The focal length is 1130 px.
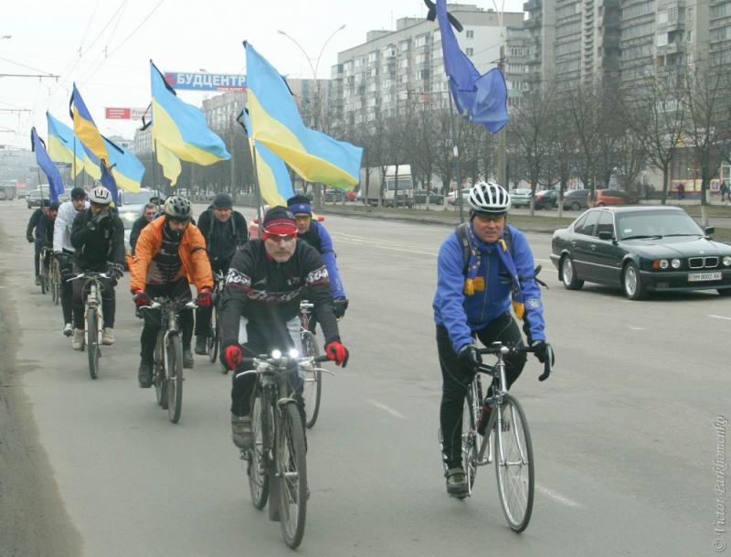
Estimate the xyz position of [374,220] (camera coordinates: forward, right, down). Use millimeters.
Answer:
(60750, 466, -3093)

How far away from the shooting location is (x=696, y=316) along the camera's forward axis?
14852 mm

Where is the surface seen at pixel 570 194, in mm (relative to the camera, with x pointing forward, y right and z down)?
(68750, 12472, -5111)

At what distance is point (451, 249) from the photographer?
5.61 meters

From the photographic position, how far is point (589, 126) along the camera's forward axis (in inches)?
2256

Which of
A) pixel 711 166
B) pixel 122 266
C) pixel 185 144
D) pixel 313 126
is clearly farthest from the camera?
pixel 313 126

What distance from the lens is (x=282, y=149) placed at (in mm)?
11328

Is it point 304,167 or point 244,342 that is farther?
point 304,167

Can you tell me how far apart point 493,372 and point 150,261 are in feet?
13.5

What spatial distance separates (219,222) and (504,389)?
694cm

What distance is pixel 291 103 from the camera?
11750 millimetres

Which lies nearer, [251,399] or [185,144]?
[251,399]

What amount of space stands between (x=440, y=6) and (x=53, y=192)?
8071 millimetres

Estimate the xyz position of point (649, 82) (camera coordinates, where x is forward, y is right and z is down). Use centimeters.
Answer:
(4969, 1247, -859)

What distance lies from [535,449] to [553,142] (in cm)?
5552

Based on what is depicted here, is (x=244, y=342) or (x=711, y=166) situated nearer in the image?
(x=244, y=342)

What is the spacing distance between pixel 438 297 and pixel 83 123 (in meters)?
15.6

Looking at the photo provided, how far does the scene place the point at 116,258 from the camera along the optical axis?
11086mm

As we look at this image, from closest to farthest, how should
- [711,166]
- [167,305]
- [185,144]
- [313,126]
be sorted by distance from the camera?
1. [167,305]
2. [185,144]
3. [711,166]
4. [313,126]

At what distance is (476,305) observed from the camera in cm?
576

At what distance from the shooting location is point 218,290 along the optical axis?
1148 centimetres

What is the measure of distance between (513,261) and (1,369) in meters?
6.93

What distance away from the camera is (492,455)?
5730 millimetres
